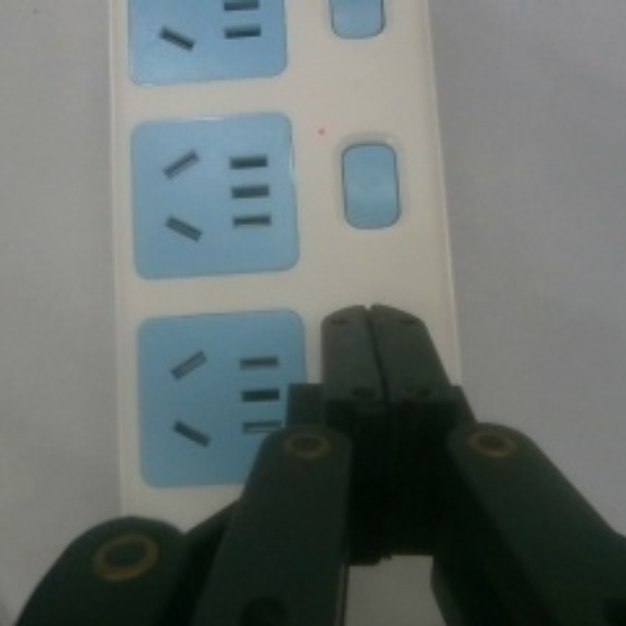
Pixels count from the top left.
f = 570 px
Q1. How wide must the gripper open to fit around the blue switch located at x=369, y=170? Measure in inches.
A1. 0.4 inches.

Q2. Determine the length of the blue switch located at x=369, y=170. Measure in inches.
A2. 0.7 inches.

